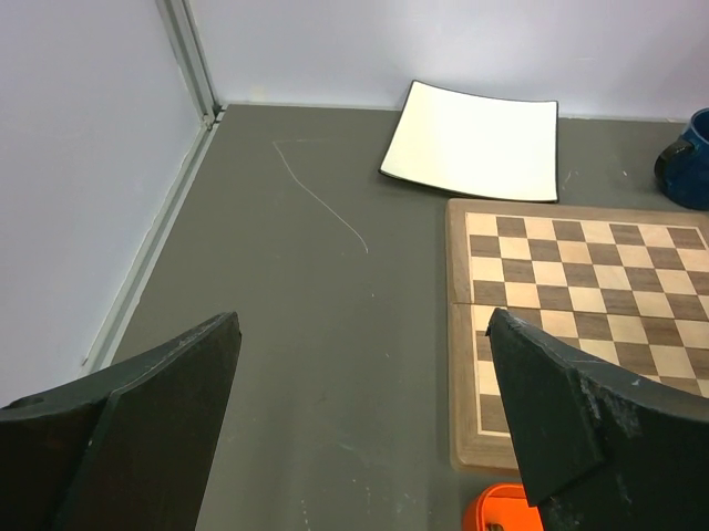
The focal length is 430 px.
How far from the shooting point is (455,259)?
1.449 ft

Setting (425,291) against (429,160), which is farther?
(429,160)

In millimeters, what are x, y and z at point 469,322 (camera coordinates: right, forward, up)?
(100, 397, -52)

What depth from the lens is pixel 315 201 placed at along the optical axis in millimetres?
530

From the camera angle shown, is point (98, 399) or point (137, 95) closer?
point (98, 399)

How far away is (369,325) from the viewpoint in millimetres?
426

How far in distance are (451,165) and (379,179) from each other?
9.2cm

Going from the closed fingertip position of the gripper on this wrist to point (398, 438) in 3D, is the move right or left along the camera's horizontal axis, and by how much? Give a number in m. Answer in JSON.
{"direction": "right", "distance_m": 0.031}

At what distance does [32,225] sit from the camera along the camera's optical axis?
0.38 metres

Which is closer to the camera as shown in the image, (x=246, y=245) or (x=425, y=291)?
(x=425, y=291)

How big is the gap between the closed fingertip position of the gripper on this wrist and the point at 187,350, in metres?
0.06

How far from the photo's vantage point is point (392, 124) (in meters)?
0.62

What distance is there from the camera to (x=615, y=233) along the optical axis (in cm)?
46.0

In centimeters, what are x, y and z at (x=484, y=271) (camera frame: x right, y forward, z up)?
(12.4, 43.1, -0.5)

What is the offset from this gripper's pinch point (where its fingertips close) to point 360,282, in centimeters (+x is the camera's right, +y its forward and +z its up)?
(-0.1, 30.7, 0.2)

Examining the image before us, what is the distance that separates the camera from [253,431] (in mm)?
366

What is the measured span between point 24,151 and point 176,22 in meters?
0.31

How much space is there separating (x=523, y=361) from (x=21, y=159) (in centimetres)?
42.8

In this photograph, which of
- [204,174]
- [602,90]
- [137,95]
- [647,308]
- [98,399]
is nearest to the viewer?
[98,399]

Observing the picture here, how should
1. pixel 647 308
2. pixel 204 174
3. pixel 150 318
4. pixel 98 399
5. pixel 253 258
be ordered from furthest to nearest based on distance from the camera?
1. pixel 204 174
2. pixel 253 258
3. pixel 150 318
4. pixel 647 308
5. pixel 98 399

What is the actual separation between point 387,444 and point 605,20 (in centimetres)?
58.6

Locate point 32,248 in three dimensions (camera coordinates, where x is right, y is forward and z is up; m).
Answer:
(-0.290, 0.379, 0.016)

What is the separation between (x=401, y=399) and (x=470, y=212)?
22.2 cm

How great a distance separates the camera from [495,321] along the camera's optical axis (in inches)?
5.64

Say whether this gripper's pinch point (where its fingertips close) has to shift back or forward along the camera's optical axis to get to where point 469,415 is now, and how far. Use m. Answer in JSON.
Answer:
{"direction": "forward", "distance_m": 0.197}

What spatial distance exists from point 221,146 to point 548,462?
23.40 inches

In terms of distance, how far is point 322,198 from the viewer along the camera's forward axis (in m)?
0.53
